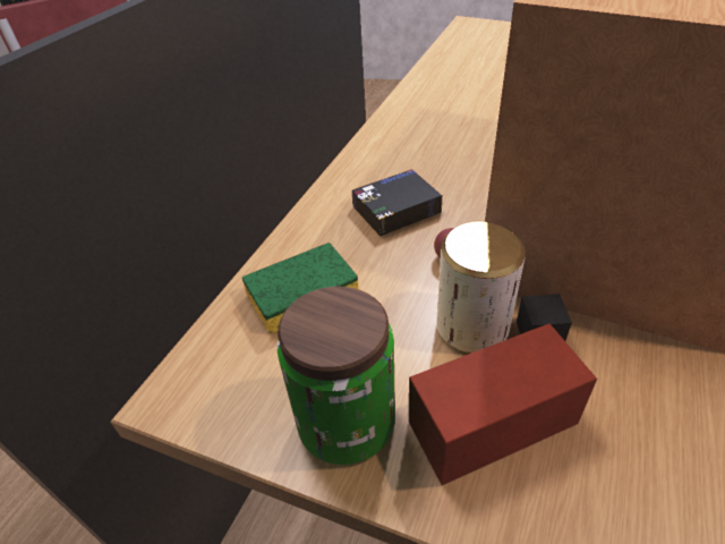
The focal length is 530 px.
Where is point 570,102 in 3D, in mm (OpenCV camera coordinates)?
(164, -133, 408)

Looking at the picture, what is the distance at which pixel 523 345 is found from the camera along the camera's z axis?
1.420 feet

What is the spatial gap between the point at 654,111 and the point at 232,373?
42.5 centimetres

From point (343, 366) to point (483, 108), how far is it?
66.2 cm

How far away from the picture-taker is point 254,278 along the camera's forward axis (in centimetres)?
56.8

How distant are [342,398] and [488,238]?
0.200 m

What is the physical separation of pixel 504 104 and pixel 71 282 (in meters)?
0.594

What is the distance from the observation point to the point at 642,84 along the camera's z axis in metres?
0.377

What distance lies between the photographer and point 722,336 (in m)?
0.485

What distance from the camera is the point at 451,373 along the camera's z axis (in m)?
0.417

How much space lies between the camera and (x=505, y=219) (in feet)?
1.662

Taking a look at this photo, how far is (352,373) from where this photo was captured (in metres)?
0.358

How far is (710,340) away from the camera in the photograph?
1.621 feet

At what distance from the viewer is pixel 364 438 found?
0.413 meters

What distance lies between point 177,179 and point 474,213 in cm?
47.6

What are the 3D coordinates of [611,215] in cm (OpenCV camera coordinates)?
(21.9, -4.9, 45.6)

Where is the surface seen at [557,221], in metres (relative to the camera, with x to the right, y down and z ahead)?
(0.182, -0.047, 0.483)
